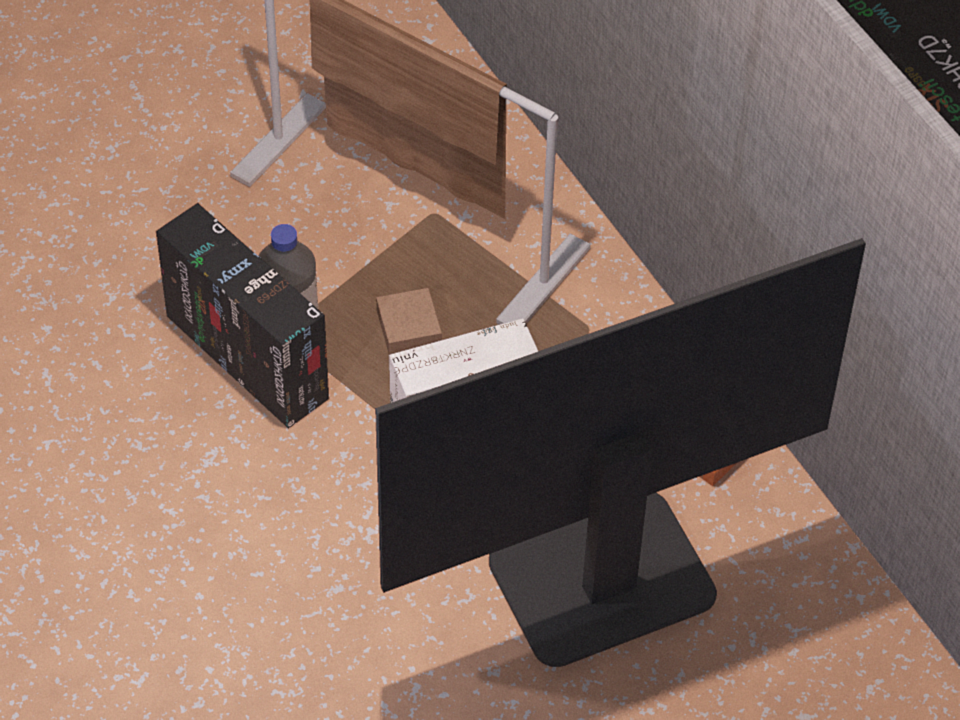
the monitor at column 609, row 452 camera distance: 2.8 metres.
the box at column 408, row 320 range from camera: 3.2 metres.
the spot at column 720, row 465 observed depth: 2.9 metres.
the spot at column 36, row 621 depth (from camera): 3.0 metres.
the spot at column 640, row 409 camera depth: 2.8 metres.
